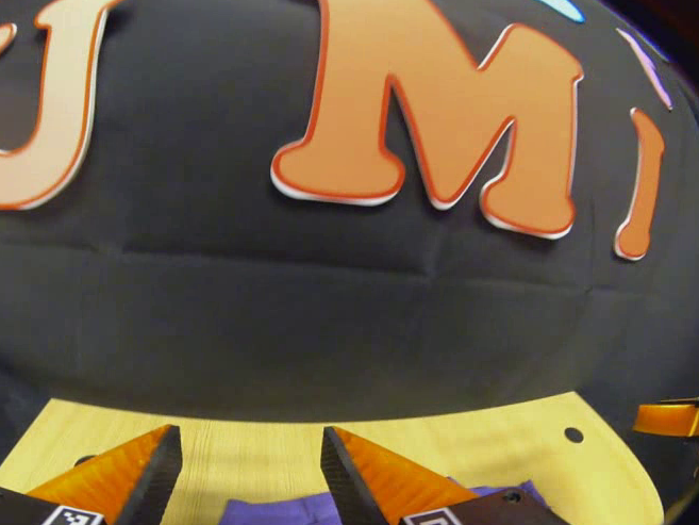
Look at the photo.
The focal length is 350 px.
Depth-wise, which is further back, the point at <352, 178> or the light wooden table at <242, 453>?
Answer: The light wooden table at <242, 453>.
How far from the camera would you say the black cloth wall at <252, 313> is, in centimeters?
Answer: 36 centimeters.
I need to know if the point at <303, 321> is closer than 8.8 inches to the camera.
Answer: No.
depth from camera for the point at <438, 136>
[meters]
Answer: 0.30 meters.
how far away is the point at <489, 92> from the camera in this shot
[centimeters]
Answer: 29 centimeters.
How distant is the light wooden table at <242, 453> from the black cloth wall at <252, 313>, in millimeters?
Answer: 237 millimeters.
